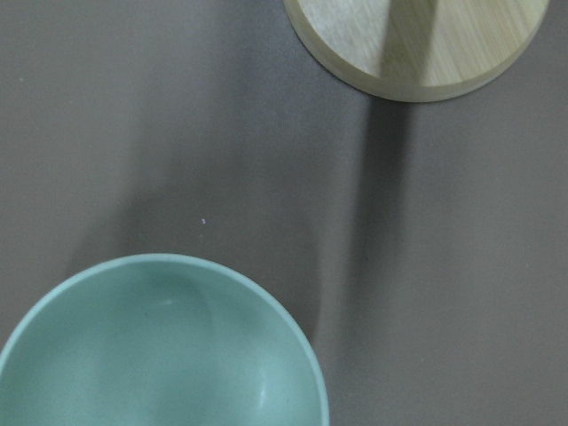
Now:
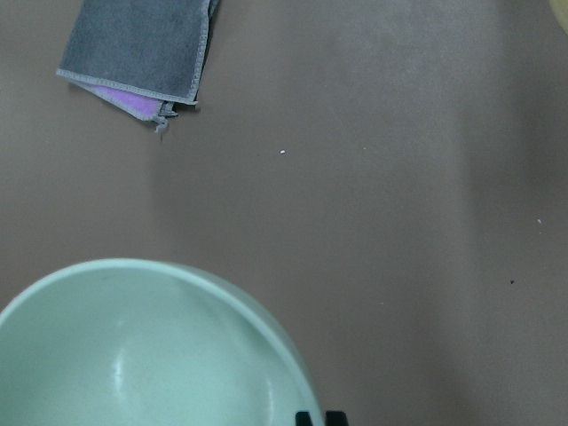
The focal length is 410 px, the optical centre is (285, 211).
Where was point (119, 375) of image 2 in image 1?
out of view
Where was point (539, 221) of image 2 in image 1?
[203, 220]
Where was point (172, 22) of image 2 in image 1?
out of view
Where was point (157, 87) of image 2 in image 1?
out of view
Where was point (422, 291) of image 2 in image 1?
[45, 282]
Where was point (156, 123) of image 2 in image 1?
out of view
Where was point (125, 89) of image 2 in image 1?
out of view
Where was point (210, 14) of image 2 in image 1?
out of view
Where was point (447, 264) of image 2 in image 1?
[85, 253]
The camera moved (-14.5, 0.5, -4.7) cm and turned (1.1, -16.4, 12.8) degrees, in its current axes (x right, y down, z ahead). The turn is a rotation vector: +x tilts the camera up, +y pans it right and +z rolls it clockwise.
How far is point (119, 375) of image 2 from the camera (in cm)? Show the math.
Match in image 1: out of view, so can't triangulate
Depth ~ 20.5 cm
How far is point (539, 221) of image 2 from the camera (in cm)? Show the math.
Match in image 1: (203, 220)
Lens distortion: small
Without the rotation = (203, 220) rotated by (-1.1, 16.4, -12.8) degrees = (325, 232)
Parallax in x = 325 - 539 = -214 px
Pixels from centre = 325 - 285 = 40 px
Depth = (focal length * move right - pixels from centre * move ahead) / parallax = (410 * (-14.5) - 40 * (-4.7)) / (-214) = (-5945 - (-188)) / (-214) = -5757 / (-214) = 26.9 cm
